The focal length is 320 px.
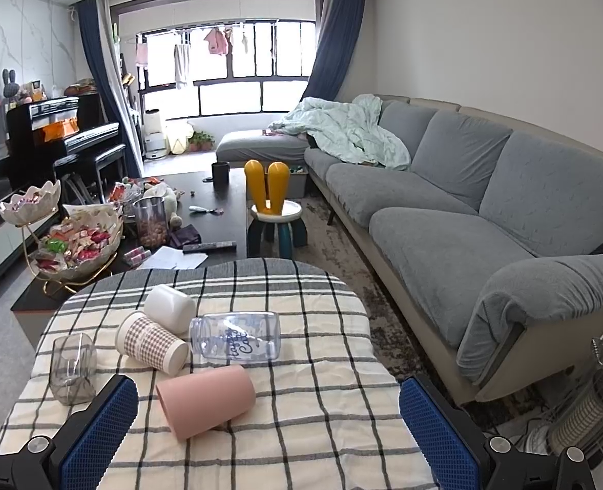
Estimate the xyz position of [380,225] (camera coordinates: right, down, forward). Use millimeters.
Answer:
(299, -77, 1172)

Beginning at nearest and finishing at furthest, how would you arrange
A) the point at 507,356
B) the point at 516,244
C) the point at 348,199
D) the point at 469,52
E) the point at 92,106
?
the point at 507,356, the point at 516,244, the point at 348,199, the point at 469,52, the point at 92,106

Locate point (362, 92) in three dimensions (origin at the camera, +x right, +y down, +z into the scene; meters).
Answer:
(0.706, -1.705, 3.174)

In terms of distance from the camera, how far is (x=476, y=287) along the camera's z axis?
2.401ft

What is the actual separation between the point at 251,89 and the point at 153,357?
15.336ft

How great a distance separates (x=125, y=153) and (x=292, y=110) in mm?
1777

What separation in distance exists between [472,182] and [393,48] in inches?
78.88

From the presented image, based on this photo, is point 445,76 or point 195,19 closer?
point 445,76

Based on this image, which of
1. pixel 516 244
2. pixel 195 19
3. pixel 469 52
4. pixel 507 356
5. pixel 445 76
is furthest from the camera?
pixel 195 19

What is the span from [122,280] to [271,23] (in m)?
4.56

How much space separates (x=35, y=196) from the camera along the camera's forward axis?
649mm

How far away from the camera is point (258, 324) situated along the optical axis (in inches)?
15.53

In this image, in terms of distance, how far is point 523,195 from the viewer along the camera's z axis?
1.06 m

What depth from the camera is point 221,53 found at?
3.32m

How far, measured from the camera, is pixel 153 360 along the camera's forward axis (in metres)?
0.36

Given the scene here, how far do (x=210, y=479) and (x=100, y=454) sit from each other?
272 millimetres

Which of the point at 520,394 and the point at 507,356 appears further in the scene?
the point at 520,394

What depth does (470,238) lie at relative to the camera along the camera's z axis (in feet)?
3.35

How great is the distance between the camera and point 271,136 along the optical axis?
2628 millimetres

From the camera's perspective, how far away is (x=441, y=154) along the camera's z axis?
5.422 ft

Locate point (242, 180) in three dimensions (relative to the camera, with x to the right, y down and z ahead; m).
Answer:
(-0.284, -0.322, 1.523)

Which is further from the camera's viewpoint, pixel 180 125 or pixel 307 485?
pixel 180 125

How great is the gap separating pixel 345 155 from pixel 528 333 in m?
1.63
